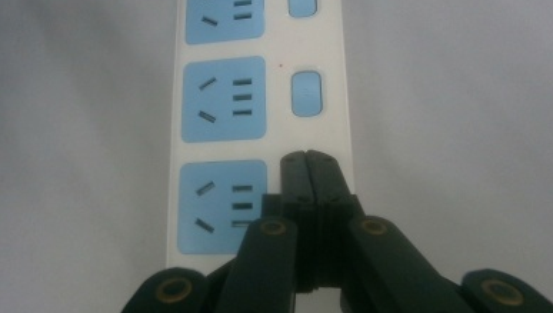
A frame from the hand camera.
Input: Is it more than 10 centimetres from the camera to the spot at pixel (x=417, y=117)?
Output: yes
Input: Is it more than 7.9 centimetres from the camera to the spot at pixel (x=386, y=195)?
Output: yes
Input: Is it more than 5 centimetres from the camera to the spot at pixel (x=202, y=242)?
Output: yes
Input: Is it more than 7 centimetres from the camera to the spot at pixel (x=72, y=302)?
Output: yes
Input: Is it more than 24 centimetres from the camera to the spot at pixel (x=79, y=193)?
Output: no
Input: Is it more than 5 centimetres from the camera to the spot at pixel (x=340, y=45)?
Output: yes
